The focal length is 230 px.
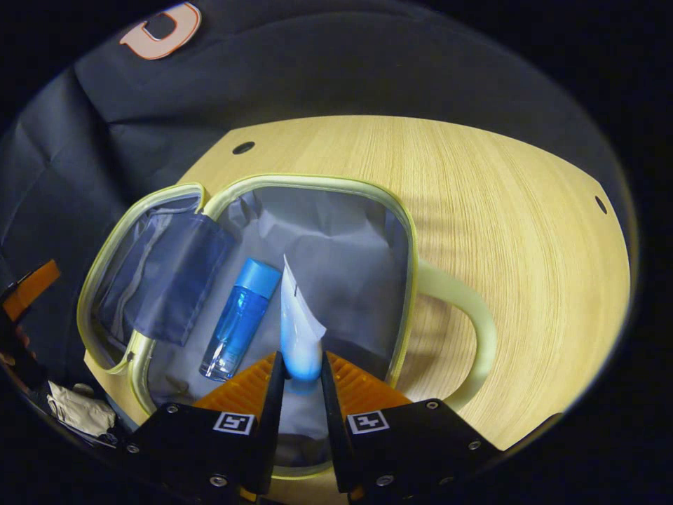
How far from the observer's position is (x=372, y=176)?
289 millimetres

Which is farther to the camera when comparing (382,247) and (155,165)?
(155,165)

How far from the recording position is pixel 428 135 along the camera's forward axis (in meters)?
0.326

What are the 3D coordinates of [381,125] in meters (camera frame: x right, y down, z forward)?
(0.095, -0.266, 0.355)

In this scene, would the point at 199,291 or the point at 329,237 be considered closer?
the point at 199,291

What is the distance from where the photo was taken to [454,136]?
0.320m

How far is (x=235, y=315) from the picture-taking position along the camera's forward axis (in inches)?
7.17

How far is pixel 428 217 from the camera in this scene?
24.4cm

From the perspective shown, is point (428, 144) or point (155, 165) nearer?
point (428, 144)

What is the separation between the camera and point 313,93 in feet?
1.108

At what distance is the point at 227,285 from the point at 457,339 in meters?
0.236

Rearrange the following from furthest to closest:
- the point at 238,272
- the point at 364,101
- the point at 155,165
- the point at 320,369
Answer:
1. the point at 155,165
2. the point at 364,101
3. the point at 238,272
4. the point at 320,369

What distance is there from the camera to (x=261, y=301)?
19.7 cm

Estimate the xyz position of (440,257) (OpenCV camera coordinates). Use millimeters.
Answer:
(109, 5, 218)

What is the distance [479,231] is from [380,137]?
24.0 centimetres

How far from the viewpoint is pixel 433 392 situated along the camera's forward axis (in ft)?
0.506

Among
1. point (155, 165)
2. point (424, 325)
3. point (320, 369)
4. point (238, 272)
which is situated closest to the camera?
point (320, 369)

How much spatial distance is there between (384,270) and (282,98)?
43.5 centimetres

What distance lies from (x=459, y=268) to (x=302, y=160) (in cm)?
28.3

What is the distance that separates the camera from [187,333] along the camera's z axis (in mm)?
173

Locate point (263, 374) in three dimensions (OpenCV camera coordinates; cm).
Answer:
(-3.7, 7.6, 10.1)

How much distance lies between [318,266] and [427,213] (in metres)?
0.145

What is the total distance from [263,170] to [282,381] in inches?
13.48
